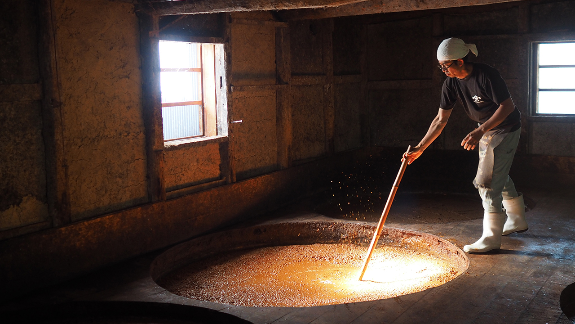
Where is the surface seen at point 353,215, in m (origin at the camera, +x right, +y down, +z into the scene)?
(0.82, 0.66, 6.52)

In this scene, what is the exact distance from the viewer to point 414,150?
446cm

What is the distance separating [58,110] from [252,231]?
245 cm

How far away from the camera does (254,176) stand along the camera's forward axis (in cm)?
662

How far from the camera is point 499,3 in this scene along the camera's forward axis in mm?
7648

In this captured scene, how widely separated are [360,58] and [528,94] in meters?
2.65

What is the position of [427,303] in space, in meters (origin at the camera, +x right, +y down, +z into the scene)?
(0.93, 0.93, 3.48)

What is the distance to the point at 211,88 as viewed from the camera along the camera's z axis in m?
6.07

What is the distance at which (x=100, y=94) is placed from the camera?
4.70 m

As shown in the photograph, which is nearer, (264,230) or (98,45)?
(98,45)

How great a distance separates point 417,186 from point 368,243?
2.69 m

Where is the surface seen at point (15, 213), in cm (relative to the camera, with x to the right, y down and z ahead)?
(-212, 40, 411)

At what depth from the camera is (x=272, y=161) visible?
273 inches

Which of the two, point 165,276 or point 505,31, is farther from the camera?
point 505,31

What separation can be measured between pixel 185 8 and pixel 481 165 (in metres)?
2.92

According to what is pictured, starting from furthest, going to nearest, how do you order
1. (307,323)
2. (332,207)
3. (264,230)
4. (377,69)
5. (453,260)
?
(377,69) → (332,207) → (264,230) → (453,260) → (307,323)

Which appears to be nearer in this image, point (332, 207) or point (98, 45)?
point (98, 45)

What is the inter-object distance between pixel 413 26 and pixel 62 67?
590cm

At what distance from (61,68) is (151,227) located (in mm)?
1709

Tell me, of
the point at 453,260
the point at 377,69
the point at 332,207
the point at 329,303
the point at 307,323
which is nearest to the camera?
the point at 307,323

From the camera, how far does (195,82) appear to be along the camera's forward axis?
5.97 meters

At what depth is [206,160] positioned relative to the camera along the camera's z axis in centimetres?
595

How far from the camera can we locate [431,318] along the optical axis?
3.26 metres
